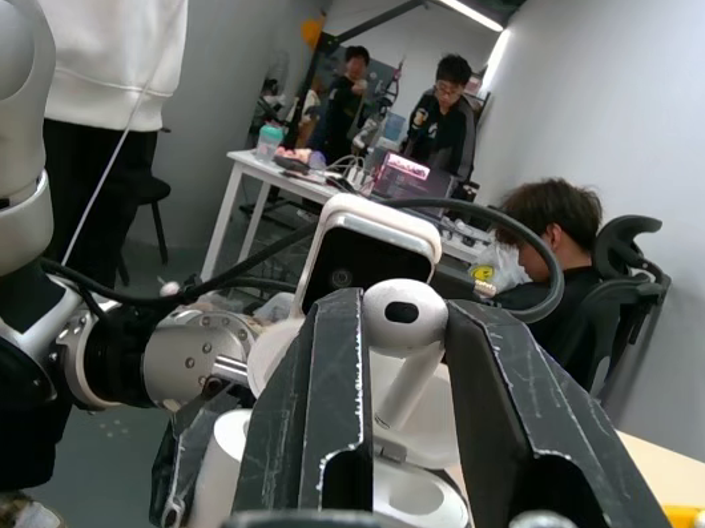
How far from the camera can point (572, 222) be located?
1250mm

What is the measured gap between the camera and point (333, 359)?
0.233ft

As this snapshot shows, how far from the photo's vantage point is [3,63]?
0.693 feet

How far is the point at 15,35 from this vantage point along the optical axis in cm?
21.4

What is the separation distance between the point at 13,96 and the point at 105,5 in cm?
59.6

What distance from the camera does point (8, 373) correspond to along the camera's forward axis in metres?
0.278

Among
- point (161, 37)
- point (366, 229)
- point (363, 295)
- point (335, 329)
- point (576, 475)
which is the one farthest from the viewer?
point (161, 37)

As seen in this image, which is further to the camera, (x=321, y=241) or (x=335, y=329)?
(x=321, y=241)

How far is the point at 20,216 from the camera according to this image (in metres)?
0.250

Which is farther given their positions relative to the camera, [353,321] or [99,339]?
[99,339]

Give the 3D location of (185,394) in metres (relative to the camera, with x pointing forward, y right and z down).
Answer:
(0.283, -0.090, 0.071)

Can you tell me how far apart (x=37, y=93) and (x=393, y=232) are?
6.76 inches

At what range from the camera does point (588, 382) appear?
3.823 ft

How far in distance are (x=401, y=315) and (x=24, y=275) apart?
0.826ft

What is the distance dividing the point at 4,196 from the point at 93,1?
58.5cm

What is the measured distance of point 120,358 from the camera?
0.977ft

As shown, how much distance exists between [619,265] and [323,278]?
118.5cm

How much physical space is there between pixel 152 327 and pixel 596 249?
1.092 metres

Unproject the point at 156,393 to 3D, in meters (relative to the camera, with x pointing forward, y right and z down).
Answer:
(0.292, -0.109, 0.072)

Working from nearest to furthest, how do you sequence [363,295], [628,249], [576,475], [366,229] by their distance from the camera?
[576,475]
[363,295]
[366,229]
[628,249]

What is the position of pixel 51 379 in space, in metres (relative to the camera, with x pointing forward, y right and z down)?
(0.296, -0.170, 0.065)

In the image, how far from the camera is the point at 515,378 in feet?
0.221

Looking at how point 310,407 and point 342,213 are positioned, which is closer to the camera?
point 310,407
